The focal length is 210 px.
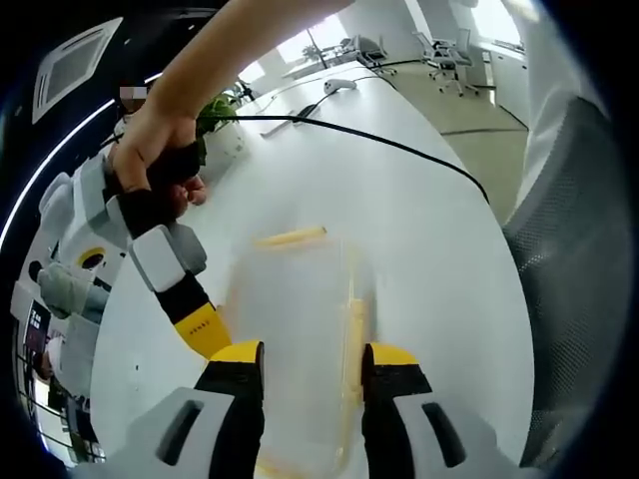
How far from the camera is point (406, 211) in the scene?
229 millimetres

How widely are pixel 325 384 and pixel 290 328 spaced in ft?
0.230

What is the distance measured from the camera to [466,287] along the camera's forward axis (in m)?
0.154

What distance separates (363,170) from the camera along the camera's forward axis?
0.302 meters

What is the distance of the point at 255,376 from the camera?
0.075 meters

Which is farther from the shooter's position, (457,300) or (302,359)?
(302,359)

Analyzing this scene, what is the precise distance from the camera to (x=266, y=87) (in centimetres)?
342.2

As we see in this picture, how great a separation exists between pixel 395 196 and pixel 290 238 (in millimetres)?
148

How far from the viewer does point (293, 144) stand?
467mm

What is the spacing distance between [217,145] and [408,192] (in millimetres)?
510

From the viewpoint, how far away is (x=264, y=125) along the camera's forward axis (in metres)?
0.716

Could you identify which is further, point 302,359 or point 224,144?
point 224,144

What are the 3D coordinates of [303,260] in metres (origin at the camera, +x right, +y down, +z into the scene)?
(-0.016, 0.017, 0.249)

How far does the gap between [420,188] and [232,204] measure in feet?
1.172

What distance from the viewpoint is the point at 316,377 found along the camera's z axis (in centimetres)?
16.6

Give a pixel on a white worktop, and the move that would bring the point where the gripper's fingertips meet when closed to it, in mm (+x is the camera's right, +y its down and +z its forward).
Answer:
(429, 229), offset (124, -69, 79)

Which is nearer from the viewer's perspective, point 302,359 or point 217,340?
point 217,340

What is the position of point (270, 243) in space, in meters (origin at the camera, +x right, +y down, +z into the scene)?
(-0.065, -0.004, 0.290)
